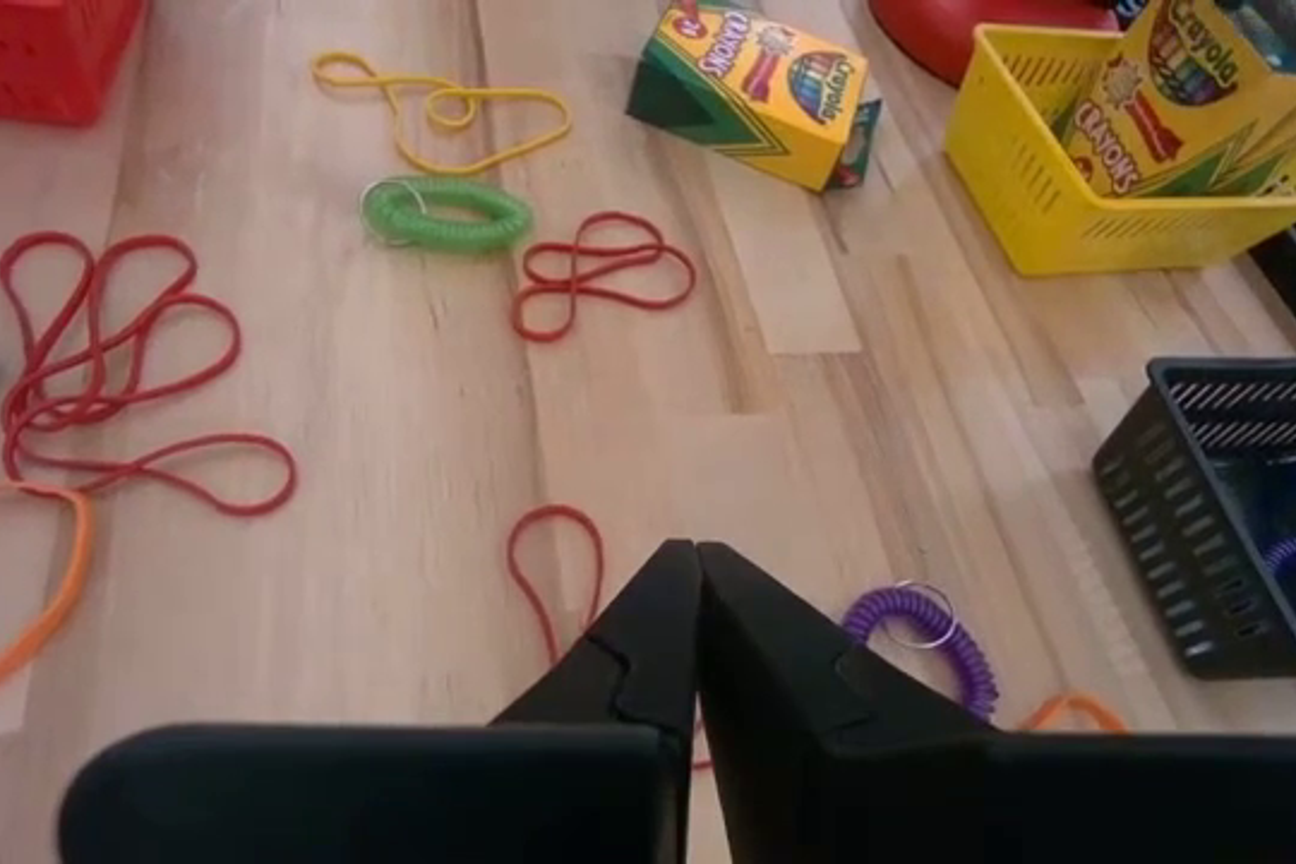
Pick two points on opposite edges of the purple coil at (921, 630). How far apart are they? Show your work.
Physical size ≈ 4.8 cm
Edge pixels: (864, 595), (993, 675)
Size in the image = sqrt((993 - 864)^2 + (675 - 595)^2) = 152 px
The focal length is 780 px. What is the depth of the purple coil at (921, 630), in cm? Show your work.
Distance from the camera = focal length * physical size / size in the image = 780 * 4.8 / 152 = 24.6 cm
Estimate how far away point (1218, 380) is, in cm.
27.8
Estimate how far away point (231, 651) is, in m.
0.209
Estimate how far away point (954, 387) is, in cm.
31.4
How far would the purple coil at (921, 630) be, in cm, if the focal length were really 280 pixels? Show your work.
Distance from the camera = focal length * physical size / size in the image = 280 * 4.8 / 152 = 8.8 cm
